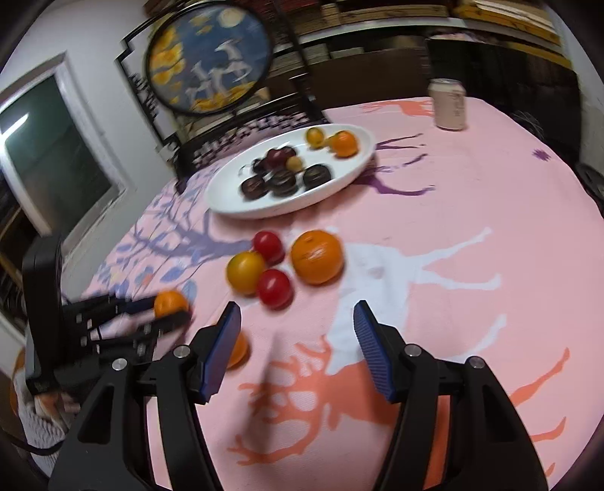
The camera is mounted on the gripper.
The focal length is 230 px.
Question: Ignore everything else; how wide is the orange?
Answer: Roughly 4.2 cm.

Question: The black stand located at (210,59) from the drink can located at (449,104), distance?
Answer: Roughly 49.0 cm.

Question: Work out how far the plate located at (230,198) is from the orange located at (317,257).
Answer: Roughly 21.5 cm.

